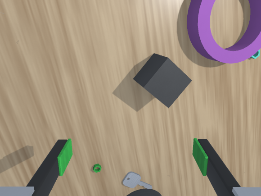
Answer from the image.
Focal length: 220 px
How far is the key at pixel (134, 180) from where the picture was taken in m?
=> 0.312 m
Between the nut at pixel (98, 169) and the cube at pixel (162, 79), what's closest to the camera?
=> the cube
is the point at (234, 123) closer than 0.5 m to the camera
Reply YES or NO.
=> YES
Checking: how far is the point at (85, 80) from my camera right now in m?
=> 0.251 m
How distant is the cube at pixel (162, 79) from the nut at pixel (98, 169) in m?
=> 0.150 m
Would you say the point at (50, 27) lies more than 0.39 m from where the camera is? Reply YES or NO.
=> NO
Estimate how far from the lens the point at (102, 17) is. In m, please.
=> 0.235 m
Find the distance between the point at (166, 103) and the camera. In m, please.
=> 0.243 m
